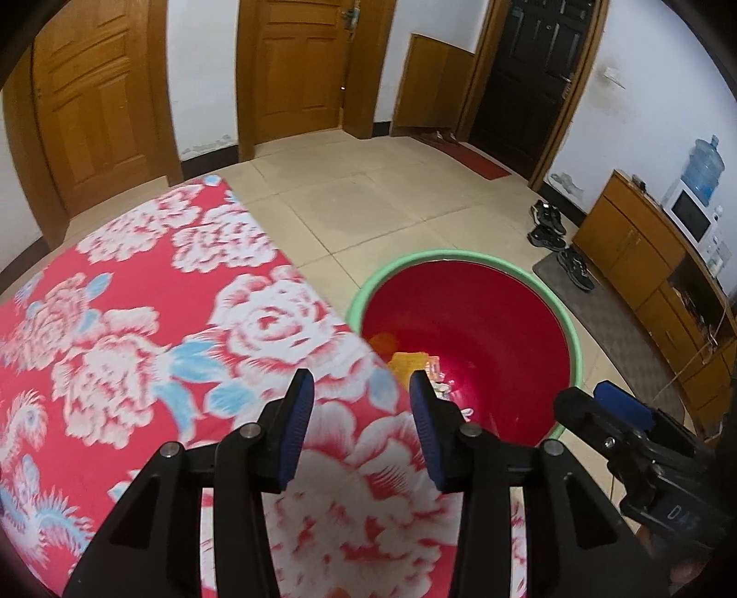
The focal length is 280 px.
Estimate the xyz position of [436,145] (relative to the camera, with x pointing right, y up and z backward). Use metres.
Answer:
(0.578, 1.288, -1.984)

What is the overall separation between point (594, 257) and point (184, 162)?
2389 millimetres

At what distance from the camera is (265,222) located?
1116 mm

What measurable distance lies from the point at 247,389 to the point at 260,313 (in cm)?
5.9

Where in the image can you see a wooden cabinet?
[635,249]

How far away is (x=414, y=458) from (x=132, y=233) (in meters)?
0.35

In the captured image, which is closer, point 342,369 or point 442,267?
point 342,369

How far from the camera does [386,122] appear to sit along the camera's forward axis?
1.83 meters

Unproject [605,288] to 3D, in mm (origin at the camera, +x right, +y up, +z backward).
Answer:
(1393, 92, -1195)

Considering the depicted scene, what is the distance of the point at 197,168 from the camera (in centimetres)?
127.2

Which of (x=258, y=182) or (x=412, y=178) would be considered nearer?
(x=258, y=182)

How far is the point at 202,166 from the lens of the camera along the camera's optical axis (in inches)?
50.63

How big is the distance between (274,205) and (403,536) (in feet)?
4.27

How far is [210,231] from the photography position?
0.24 metres

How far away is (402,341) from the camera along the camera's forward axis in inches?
16.78

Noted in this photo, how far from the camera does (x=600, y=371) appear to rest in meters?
0.87

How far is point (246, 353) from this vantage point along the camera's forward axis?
176 mm

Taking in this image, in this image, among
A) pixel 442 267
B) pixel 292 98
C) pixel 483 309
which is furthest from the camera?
pixel 292 98
